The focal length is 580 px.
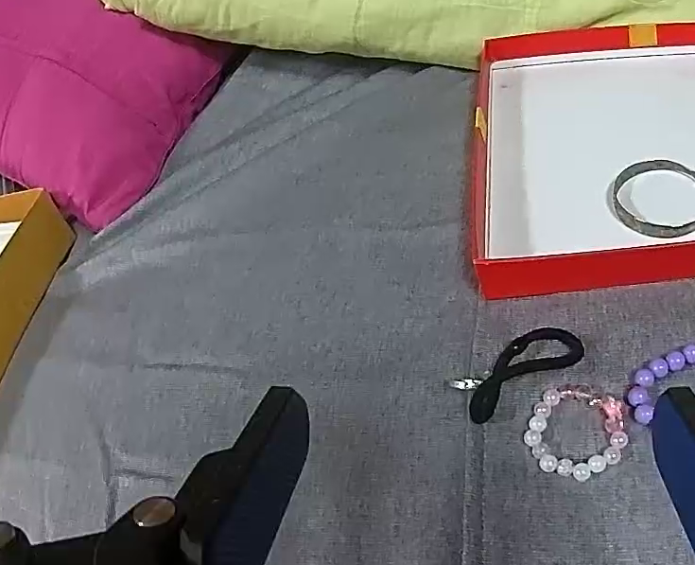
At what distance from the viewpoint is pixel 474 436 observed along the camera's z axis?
255 millimetres

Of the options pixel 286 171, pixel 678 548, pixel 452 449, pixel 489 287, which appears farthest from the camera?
pixel 286 171

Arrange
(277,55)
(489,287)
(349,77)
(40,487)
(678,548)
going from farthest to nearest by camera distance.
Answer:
(277,55)
(349,77)
(40,487)
(489,287)
(678,548)

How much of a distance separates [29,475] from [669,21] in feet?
2.053

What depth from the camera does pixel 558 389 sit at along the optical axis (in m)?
0.254

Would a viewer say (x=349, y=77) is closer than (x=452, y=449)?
No

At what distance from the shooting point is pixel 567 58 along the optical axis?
0.444m

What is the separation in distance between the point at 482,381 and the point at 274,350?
0.403 feet

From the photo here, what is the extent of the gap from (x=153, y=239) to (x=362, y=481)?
276 mm

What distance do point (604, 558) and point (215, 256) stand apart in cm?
31.6

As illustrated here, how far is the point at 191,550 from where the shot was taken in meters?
0.073

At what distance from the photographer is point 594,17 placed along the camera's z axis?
0.439 m

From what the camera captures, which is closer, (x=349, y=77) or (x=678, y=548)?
(x=678, y=548)

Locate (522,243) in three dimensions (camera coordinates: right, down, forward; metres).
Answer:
(0.101, -0.022, 0.325)

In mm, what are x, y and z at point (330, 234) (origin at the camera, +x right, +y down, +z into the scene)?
(-12, -32, 389)

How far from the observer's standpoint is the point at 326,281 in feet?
1.175

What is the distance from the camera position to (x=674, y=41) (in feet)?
1.334

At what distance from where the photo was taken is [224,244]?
0.415 meters

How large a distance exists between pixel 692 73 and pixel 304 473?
412mm

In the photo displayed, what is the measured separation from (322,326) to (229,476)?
24.5 cm

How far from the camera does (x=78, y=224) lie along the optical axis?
0.525m

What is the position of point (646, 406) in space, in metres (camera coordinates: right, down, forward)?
(0.129, 0.057, 0.227)
